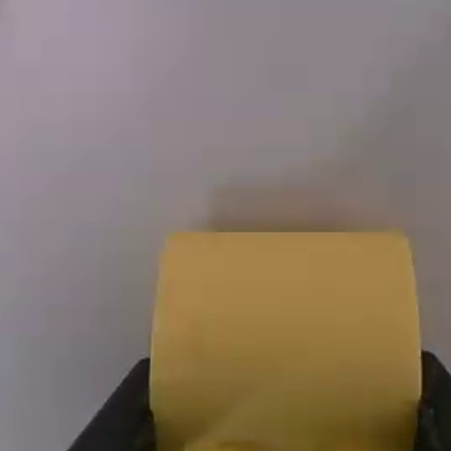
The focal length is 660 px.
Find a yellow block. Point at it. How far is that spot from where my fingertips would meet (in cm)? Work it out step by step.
Where the fingertips would meet: at (289, 393), depth ≈ 9.5 cm
Yellow block: at (288, 333), depth ≈ 7.6 cm
Ahead = object depth - fingertip depth = 7.6 - 9.5 = -1.9 cm
Right of the fingertips ≈ 0.0 cm
Down from the fingertips ≈ -1.4 cm
Distance = √(ahead² + right² + down²) = √((-1.9)² + 0.0² + (-1.4)²) = 2.4 cm
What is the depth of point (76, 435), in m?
0.102
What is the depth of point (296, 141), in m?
0.091
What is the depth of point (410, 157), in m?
0.093
